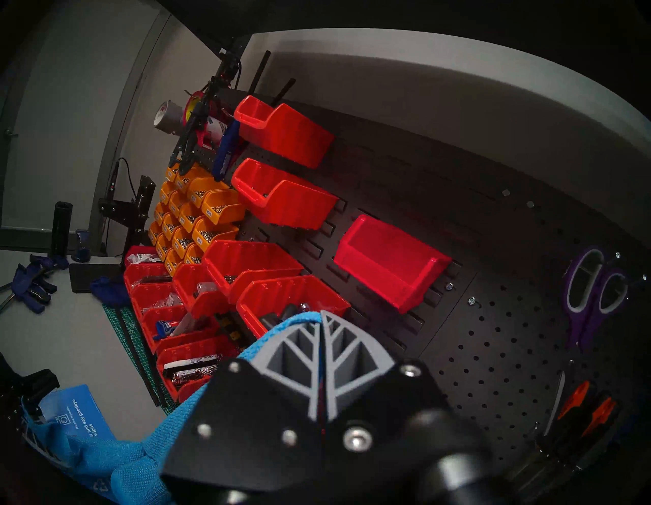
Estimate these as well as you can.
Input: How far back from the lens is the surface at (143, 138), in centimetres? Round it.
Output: 147
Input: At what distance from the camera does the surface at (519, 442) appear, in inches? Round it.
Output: 10
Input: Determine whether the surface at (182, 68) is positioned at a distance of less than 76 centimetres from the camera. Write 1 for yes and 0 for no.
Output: 0
